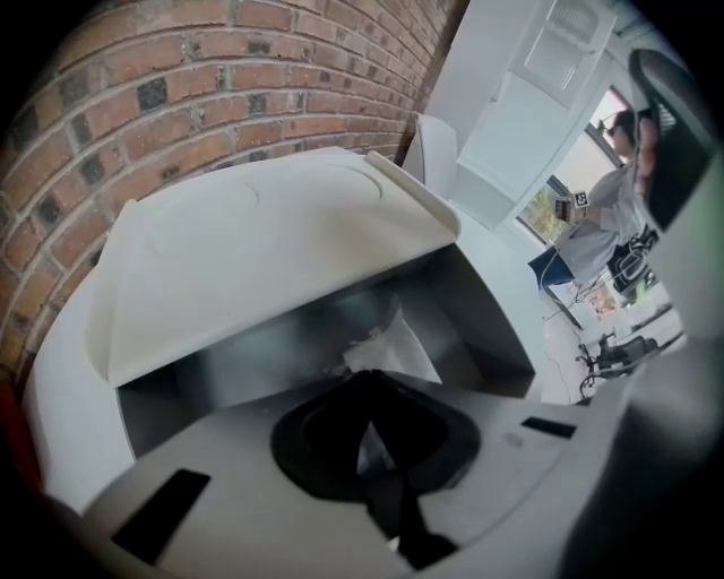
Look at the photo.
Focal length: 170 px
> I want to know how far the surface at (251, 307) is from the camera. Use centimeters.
Around 6.6 centimeters
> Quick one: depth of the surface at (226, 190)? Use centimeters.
Around 9.5 centimeters
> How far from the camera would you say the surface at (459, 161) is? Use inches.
Around 25.0 inches
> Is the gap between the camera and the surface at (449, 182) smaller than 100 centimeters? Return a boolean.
True
